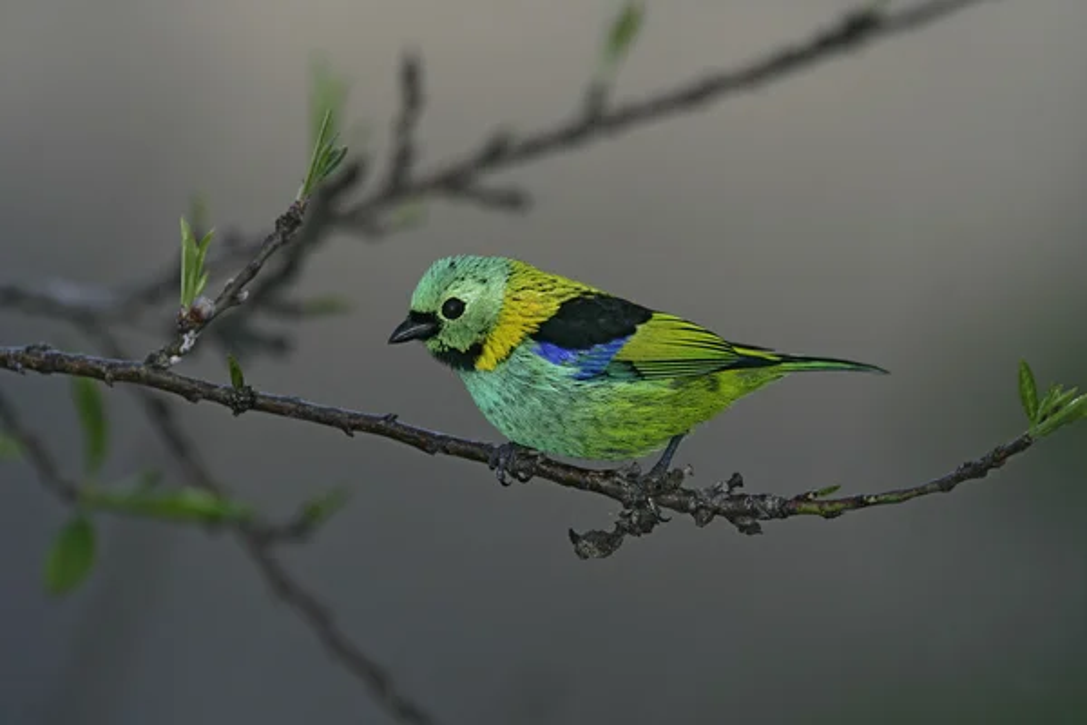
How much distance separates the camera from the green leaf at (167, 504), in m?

0.570

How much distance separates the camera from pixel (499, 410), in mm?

485

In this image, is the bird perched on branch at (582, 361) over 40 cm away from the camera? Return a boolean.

true

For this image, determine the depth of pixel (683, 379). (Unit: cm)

49.8

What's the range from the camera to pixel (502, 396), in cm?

49.4

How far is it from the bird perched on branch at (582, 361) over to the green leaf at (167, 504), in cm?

14.7

